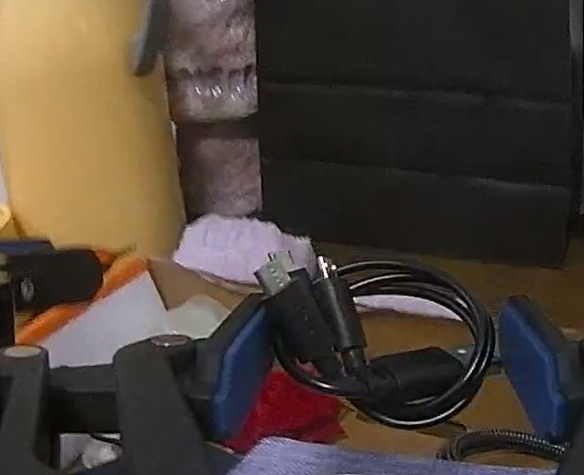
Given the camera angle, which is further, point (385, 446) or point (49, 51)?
point (49, 51)

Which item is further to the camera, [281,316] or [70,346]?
[70,346]

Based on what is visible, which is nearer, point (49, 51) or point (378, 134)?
point (49, 51)

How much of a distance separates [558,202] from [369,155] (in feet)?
0.487

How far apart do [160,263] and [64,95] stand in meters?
0.144

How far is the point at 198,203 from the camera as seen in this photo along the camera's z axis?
608 mm

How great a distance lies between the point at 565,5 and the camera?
395 millimetres

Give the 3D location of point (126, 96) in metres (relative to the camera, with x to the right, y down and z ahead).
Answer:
(-0.116, -0.094, 0.456)

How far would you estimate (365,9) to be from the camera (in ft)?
1.562

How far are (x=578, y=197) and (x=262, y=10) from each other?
28.5 centimetres

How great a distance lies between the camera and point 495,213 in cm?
47.9

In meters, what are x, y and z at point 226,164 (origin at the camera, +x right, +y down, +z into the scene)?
(-0.057, -0.063, 0.593)

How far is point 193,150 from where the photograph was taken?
1.930ft

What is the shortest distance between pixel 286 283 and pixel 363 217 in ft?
1.329

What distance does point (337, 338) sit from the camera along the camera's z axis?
0.448 ft

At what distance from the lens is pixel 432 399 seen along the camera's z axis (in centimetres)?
13.8

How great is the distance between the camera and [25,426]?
0.076 m

